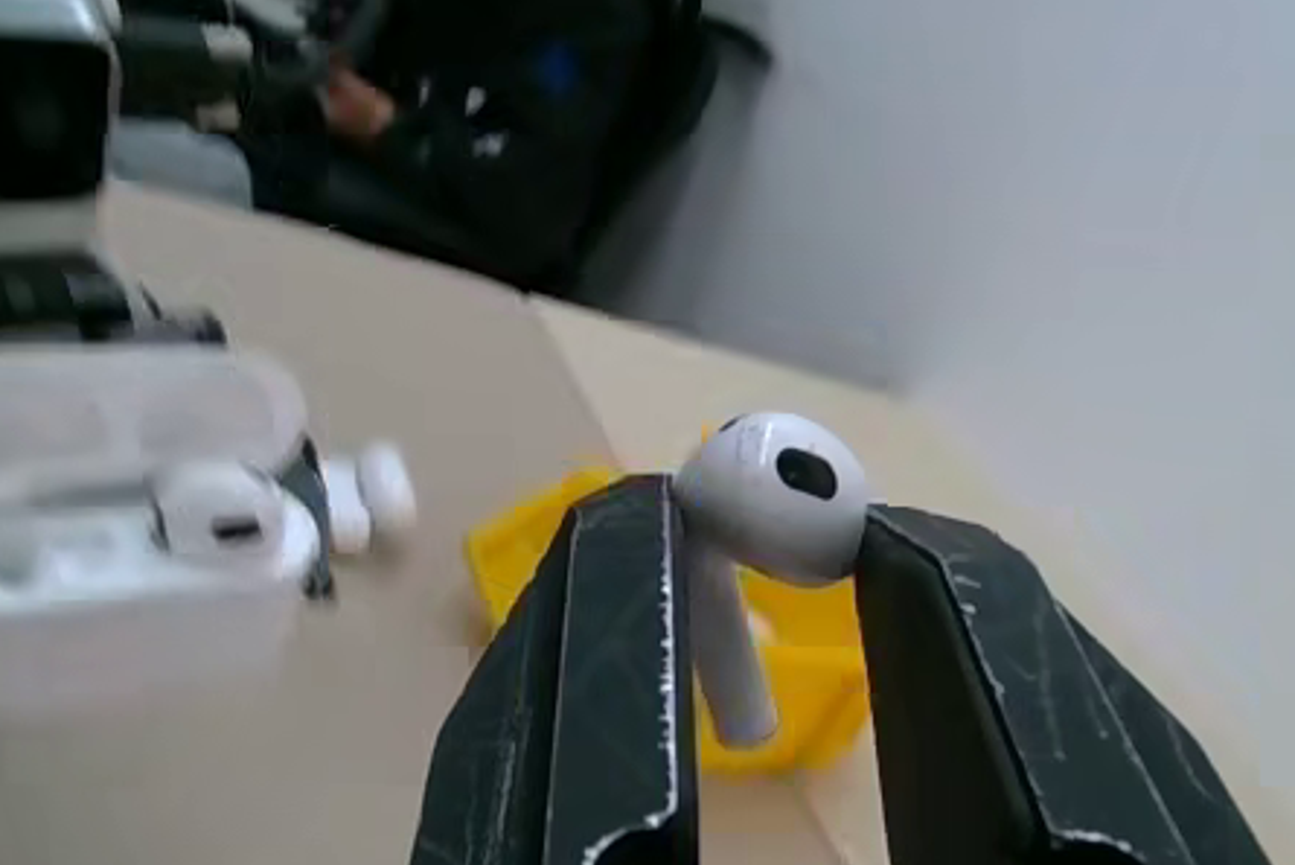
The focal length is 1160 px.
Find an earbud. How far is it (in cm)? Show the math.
Position in the image: (219, 511)
Edges: (155, 511), (283, 511)
Size in pixels = 283 - 155 = 128 px
Real size ~ 1.7 cm
Depth = focal length * real size / size in pixels = 1160 * 1.7 / 128 = 15.4 cm
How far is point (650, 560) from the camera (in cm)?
7.9
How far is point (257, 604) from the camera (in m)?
0.166
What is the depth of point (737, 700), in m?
0.115
